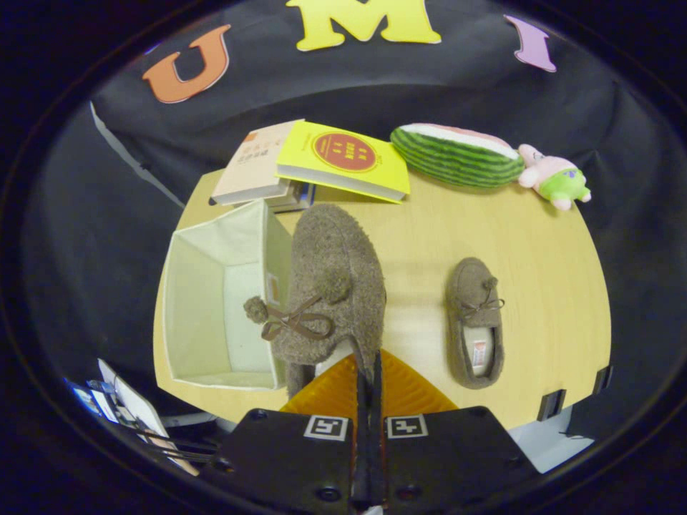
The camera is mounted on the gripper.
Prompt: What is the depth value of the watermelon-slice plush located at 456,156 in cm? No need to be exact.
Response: Estimated at 36 cm.

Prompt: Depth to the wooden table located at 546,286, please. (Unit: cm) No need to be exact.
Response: Close to 32 cm.

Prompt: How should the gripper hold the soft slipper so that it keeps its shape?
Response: Gently, without squeezing hard

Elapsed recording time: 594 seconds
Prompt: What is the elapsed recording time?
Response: 594 seconds

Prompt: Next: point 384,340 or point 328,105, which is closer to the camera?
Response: Point 384,340, it seems.

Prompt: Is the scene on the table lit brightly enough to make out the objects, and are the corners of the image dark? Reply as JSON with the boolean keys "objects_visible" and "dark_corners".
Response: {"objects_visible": true, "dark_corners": true}

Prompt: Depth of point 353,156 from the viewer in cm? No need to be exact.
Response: Point 353,156 sits about 43 cm away.

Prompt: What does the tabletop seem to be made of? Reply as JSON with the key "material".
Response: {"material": "wood or wood laminate"}

